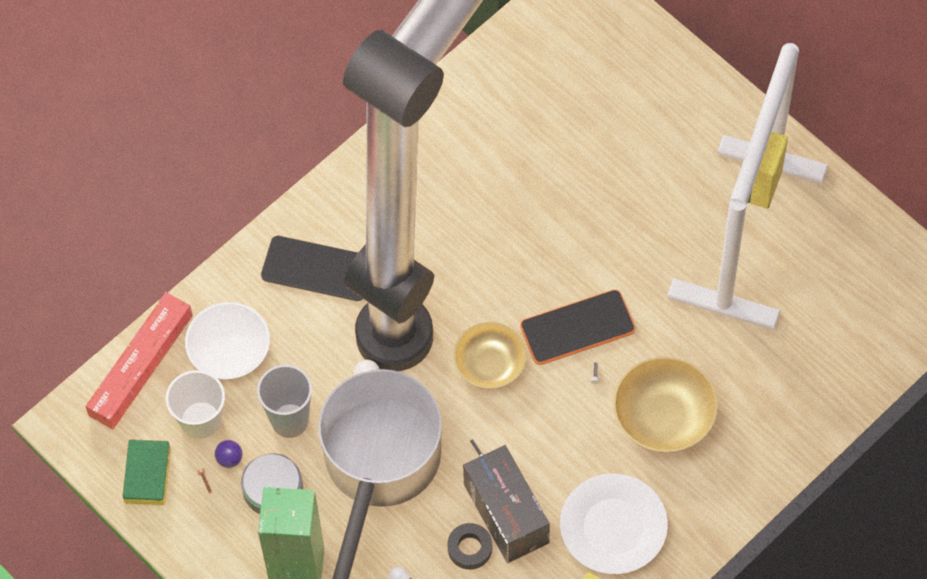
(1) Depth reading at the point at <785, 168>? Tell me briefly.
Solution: The depth is 4.32 metres.
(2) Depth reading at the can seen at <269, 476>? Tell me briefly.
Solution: The depth is 4.10 metres.
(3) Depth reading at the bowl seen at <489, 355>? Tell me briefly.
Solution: The depth is 4.21 metres.
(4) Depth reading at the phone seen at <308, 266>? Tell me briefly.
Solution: The depth is 4.27 metres.
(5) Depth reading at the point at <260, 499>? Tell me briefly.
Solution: The depth is 4.08 metres.
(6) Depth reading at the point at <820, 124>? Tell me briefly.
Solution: The depth is 5.35 metres.
